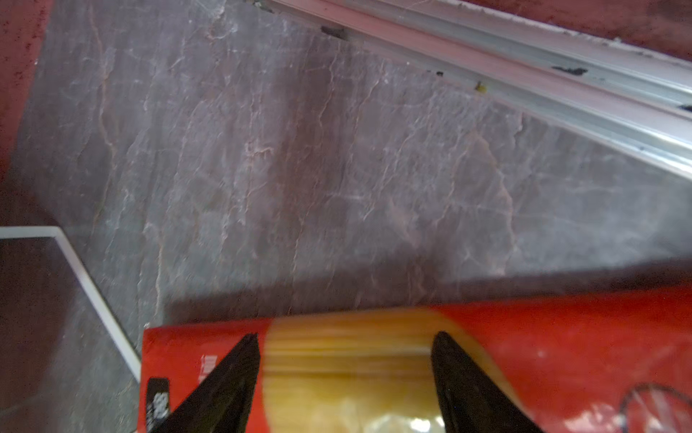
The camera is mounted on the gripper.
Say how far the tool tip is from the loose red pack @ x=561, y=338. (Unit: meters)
The gap is 0.078 meters.
